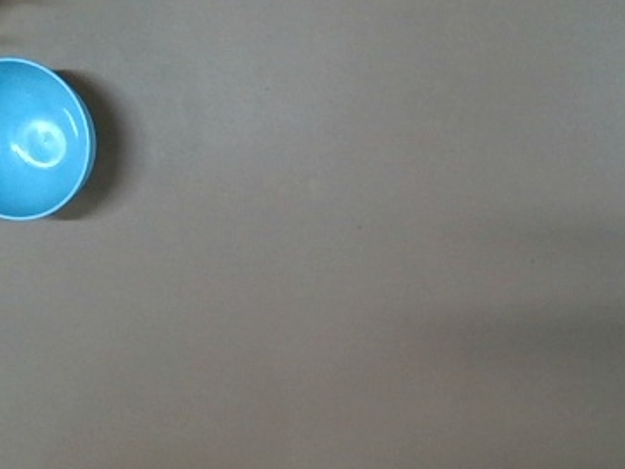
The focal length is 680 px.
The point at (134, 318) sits 64.1 centimeters from the camera.
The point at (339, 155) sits 60.3 centimeters from the camera.
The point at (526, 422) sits 61.4 centimeters from the camera.
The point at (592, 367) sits 60.2 centimeters from the camera.
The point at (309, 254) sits 61.7 centimeters from the camera.
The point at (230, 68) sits 60.4 centimeters from the camera.
